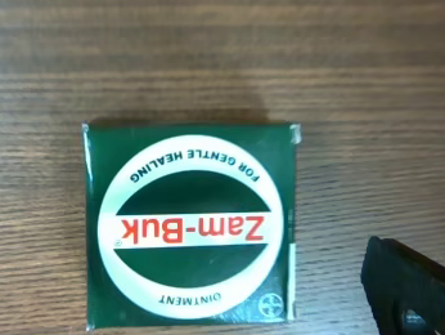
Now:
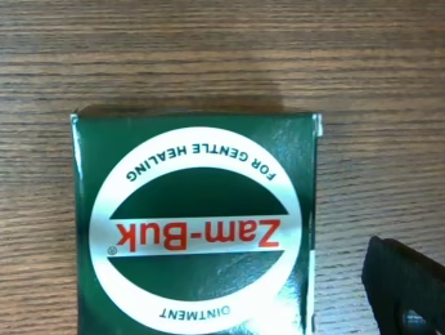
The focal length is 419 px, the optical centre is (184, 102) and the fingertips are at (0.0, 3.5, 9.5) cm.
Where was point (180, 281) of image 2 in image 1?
[177, 270]
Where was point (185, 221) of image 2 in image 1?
[181, 217]
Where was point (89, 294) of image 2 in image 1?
[98, 282]
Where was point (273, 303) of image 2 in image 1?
[258, 291]
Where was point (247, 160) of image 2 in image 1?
[235, 164]
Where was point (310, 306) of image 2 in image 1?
[291, 293]
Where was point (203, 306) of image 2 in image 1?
[197, 292]
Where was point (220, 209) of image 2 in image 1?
[212, 207]
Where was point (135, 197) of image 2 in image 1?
[138, 196]
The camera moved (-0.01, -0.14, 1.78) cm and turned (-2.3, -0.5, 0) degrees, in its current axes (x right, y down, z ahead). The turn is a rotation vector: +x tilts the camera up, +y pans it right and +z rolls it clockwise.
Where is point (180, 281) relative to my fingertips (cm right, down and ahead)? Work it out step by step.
In image 1: (177, 270)
Lens distortion: small
With the camera's turn undone = (177, 270) rotated by (2.3, 0.5, 0) degrees = (181, 251)
Parallax in y = 251 - 281 = -30 px
Pixels from centre = 251 - 102 = 149 px
Depth = (focal length × move down - pixels from centre × move ahead) / parallax = (419 × (-0.14) - 149 × 1.78) / (-30) = (-58.66 - 265.22) / (-30) = -323.88 / (-30) = 10.8 cm
Right of the camera = (x - centre x) × depth / focal length = (180 - 184) × 10.8 / 419 = -0.1 cm
Down from the camera = (y - centre y) × depth / focal length = (281 - 102) × 10.8 / 419 = 4.6 cm
From the fingertips = (right, down, depth) - fingertips = (-0.1, 4.6, 10.8) - (0.0, 3.5, 9.5) = (-0.1, 1.1, 1.3) cm
Is that point where the fingertips would close? maybe
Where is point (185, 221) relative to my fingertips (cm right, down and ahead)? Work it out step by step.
In image 1: (181, 217)
Lens distortion: small
With the camera's turn undone = (181, 217) rotated by (2.3, 0.5, 0) degrees = (185, 199)
Parallax in y = 199 - 221 = -22 px
Pixels from centre = 199 - 102 = 97 px
Depth = (focal length × move down - pixels from centre × move ahead) / parallax = (419 × (-0.14) - 97 × 1.78) / (-22) = (-58.66 - 172.66) / (-22) = -231.32 / (-22) = 10.5 cm
Right of the camera = (x - centre x) × depth / focal length = (185 - 184) × 10.5 / 419 = 0.0 cm
Down from the camera = (y - centre y) × depth / focal length = (221 - 102) × 10.5 / 419 = 3.0 cm
From the fingertips = (right, down, depth) - fingertips = (0.0, 3.0, 10.5) - (0.0, 3.5, 9.5) = (0.0, -0.5, 1.0) cm
Is that point where the fingertips would close? maybe
